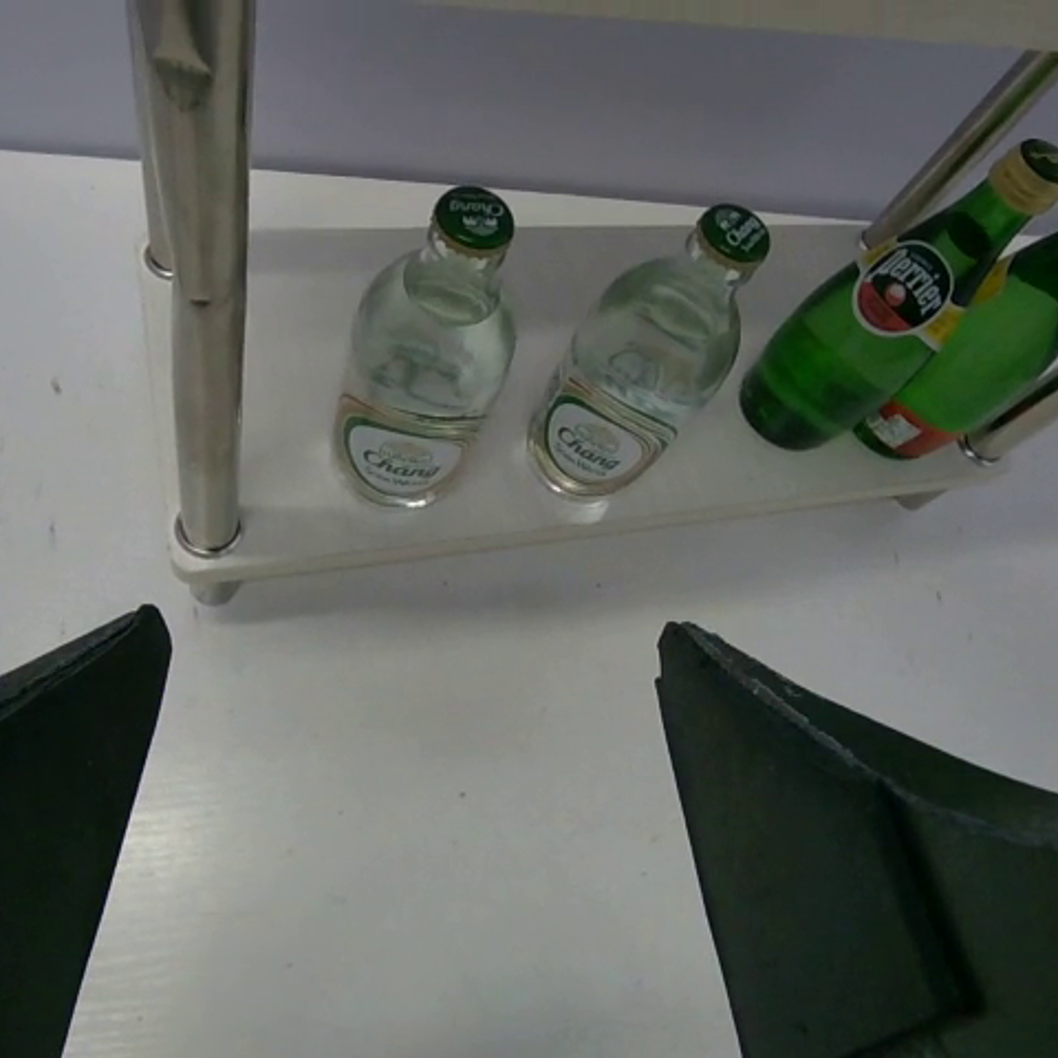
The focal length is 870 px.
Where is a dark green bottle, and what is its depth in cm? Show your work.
Location: (867, 331)
Endpoints: (762, 435), (1051, 145)
Apparent span = √((1051 − 762)² + (435 − 145)²) = 409 px
Actual span ≈ 18.4 cm
Distance = focal length × actual span / apparent span = 870 × 18.4 / 409 = 39.1 cm
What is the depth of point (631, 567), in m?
0.51
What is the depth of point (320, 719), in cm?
43.2
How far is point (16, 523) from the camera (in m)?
0.44
